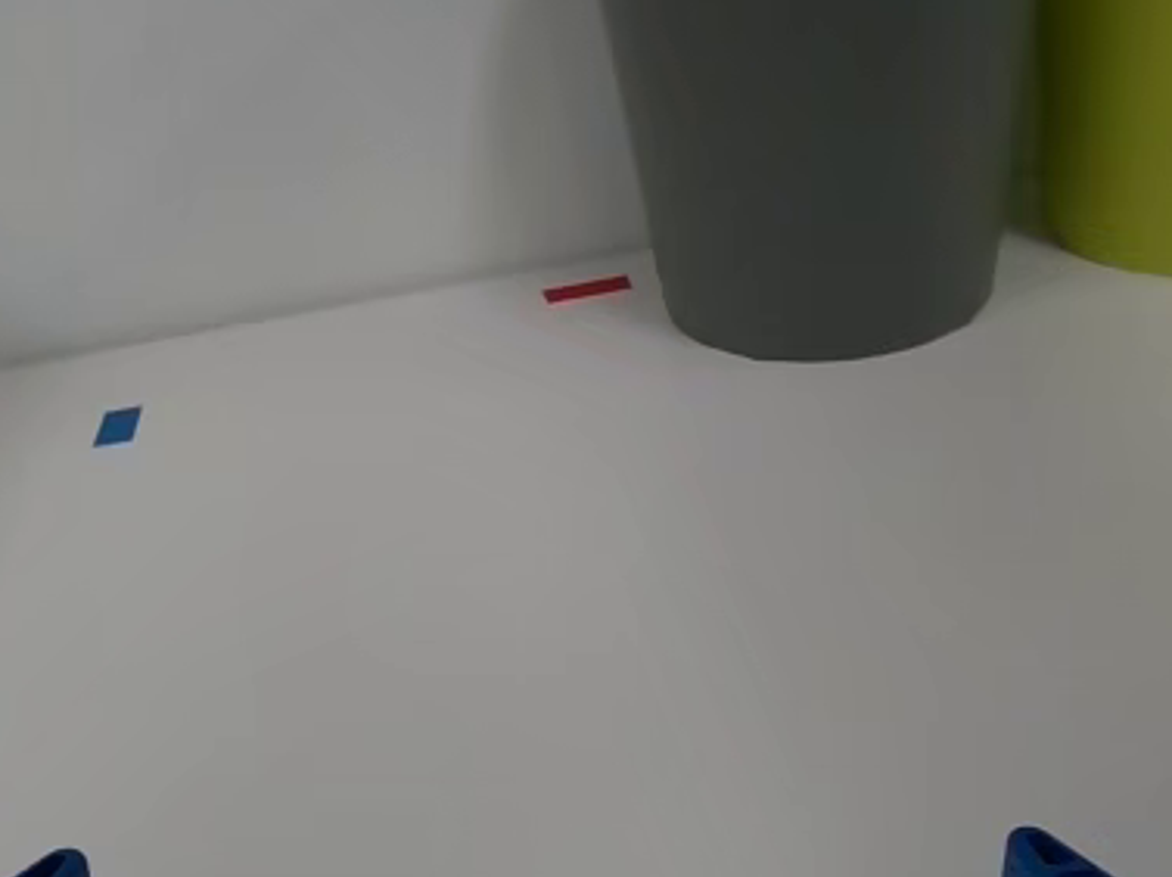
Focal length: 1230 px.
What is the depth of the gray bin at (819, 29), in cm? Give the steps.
Actual size ≈ 16.6 cm
Edge pixels: (622, 90), (1029, 17)
Size in the image = √((1029 − 622)² + (90 − 17)²) = 413 px
Distance = focal length × actual size / size in the image = 1230 × 16.6 / 413 = 49.4 cm
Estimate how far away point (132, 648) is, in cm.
43.0
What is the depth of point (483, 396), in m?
0.560
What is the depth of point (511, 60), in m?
0.619
